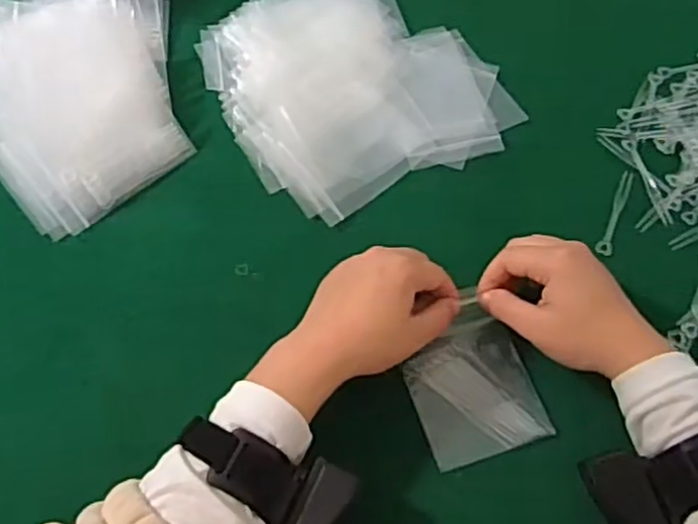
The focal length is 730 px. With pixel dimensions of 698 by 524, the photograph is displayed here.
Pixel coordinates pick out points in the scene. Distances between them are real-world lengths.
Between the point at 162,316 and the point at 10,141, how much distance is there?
17.4cm

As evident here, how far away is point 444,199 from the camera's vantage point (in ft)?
1.903

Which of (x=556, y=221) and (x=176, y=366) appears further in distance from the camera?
(x=556, y=221)

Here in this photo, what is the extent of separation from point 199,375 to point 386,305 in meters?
0.152

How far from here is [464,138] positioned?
608 millimetres

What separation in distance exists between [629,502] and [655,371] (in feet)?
0.259

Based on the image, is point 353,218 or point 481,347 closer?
point 481,347

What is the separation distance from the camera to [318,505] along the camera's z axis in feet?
1.370

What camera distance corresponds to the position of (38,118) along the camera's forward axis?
1.824 feet

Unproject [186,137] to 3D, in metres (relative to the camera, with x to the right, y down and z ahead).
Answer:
(-0.133, -0.102, 0.594)

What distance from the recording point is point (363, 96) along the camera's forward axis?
62.2cm

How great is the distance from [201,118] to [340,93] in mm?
119

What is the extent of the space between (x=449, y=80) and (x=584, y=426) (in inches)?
12.63

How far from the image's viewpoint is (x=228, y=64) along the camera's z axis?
62.9 cm

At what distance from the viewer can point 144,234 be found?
1.833 feet

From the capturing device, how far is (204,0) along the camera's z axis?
0.684m

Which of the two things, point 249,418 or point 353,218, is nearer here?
point 249,418

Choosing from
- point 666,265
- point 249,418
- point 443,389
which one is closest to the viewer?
point 249,418

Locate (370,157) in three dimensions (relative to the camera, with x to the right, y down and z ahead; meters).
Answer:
(0.017, -0.085, 0.591)

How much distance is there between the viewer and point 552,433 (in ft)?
1.565

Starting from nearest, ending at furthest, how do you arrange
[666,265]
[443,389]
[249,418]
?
[249,418]
[443,389]
[666,265]

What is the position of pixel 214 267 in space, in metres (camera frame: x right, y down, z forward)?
(-0.102, 0.004, 0.547)

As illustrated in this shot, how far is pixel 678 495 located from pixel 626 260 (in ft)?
0.628
